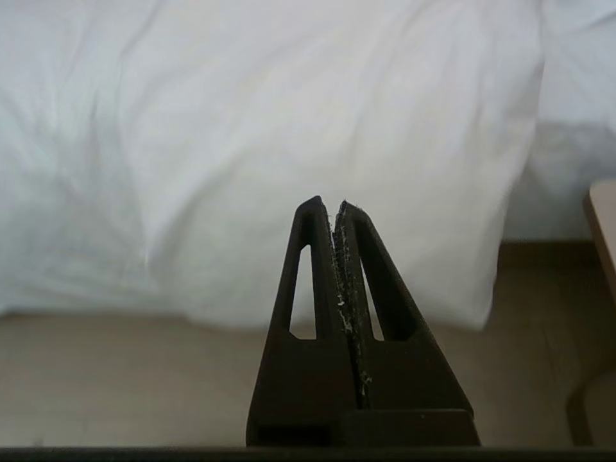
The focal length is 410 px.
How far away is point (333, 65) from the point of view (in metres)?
0.37

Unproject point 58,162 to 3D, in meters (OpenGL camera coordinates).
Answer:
(-0.312, 0.086, -0.518)

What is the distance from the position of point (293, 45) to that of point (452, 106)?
15.0 centimetres

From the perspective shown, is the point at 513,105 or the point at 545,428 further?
the point at 545,428

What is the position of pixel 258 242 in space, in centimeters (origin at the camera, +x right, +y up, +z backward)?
(-4.7, -1.1, -40.6)

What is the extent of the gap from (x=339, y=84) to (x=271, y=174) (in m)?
0.10

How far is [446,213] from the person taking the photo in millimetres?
372

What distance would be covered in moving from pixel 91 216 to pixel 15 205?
0.345 ft

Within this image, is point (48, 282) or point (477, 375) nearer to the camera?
point (48, 282)

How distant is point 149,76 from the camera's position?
400 mm

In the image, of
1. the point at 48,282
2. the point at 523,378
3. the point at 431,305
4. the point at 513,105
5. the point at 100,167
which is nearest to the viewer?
the point at 513,105

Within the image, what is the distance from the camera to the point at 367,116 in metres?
0.36

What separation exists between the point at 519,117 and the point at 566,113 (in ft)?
0.29

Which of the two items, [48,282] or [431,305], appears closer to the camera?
[431,305]

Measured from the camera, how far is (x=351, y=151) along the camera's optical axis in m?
0.36

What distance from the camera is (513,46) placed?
0.34 meters

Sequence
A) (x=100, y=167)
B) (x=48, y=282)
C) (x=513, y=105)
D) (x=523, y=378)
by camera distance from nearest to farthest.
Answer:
1. (x=513, y=105)
2. (x=100, y=167)
3. (x=48, y=282)
4. (x=523, y=378)

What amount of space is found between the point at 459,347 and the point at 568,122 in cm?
53.4

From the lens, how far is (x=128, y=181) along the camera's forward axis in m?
0.52

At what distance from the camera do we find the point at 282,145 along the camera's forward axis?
36.9 cm

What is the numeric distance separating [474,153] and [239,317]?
1.010ft

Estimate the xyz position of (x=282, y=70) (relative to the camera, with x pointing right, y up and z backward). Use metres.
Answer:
(-0.023, 0.144, -0.374)

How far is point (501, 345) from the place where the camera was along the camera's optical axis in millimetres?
818
